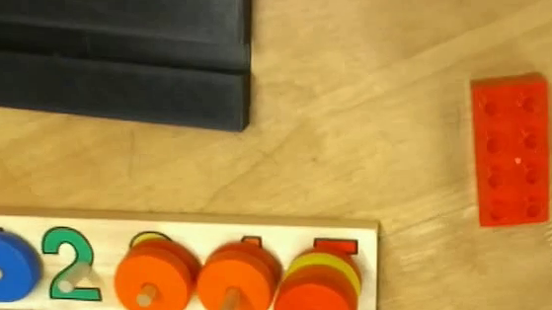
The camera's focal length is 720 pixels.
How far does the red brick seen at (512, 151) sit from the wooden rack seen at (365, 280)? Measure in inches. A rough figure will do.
4
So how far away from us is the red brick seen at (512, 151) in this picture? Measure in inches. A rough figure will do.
12
